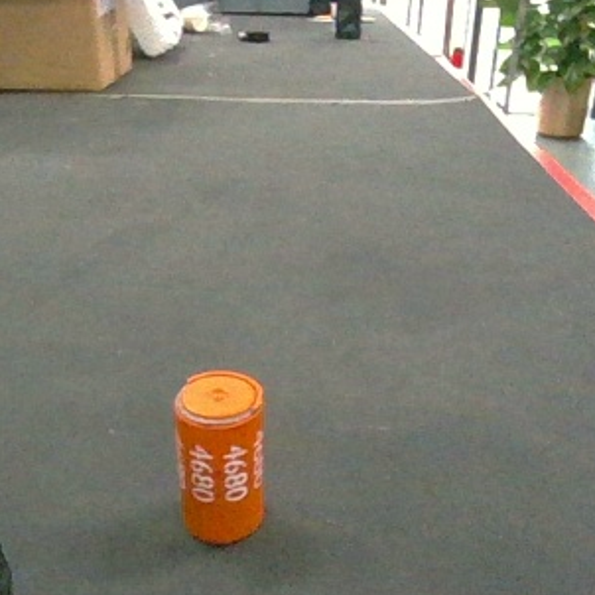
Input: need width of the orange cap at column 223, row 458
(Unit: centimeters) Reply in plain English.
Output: To fit around the orange cap at column 223, row 458, the fingers should spread 4.1 cm.
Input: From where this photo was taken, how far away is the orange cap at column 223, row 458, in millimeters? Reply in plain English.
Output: The orange cap at column 223, row 458 lies at roughly 380 mm from the camera.
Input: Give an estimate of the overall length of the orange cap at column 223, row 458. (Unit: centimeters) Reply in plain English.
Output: Along its longest axis, the orange cap at column 223, row 458 measures 8.9 cm.
